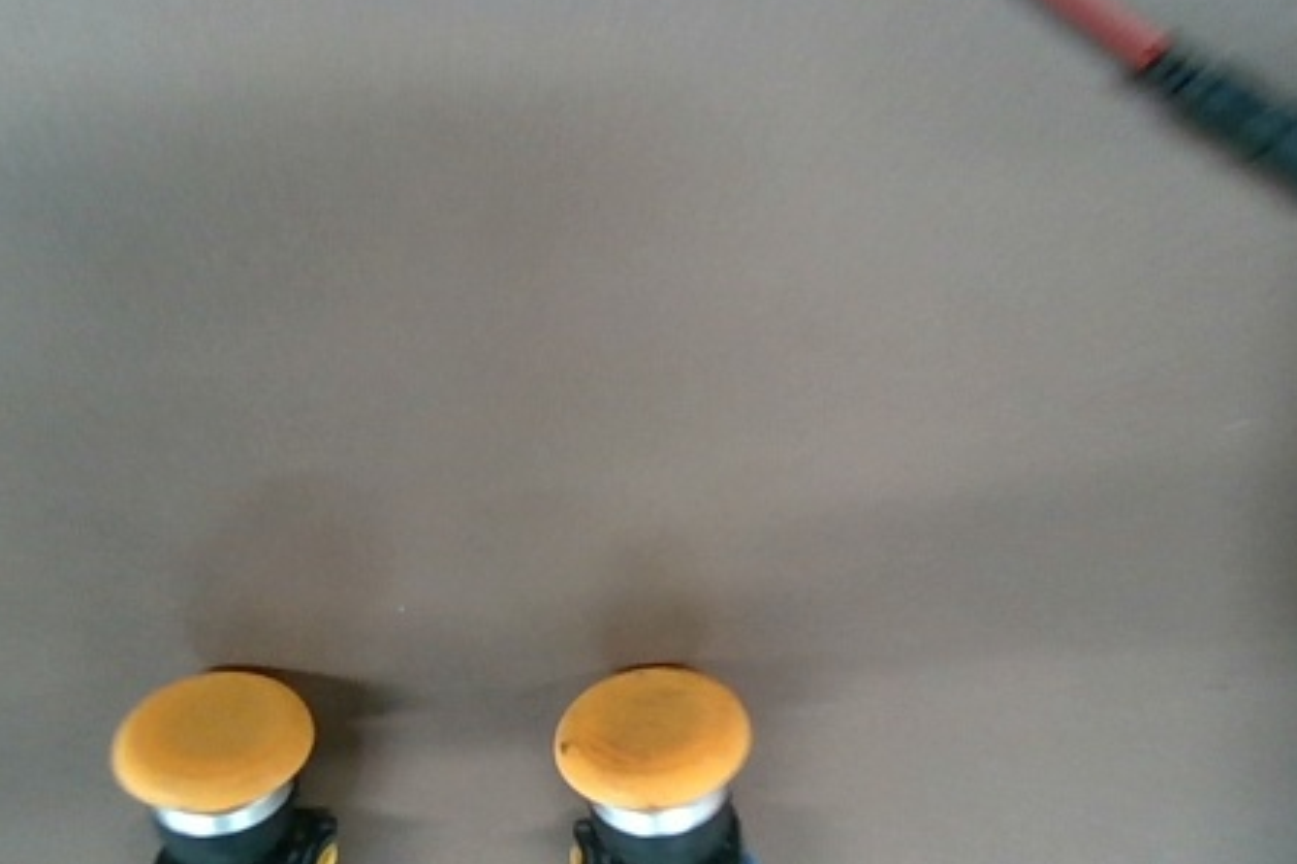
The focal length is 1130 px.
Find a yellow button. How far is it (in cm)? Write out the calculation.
Pixel: (213, 743)
Edge pixels: (114, 743), (312, 743)
Apparent size = 312 - 114 = 198 px
Actual size ~ 3.9 cm
Distance = focal length * actual size / apparent size = 1130 * 3.9 / 198 = 22.3 cm
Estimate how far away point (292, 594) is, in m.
0.237
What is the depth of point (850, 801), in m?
0.257
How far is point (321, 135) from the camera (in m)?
0.193
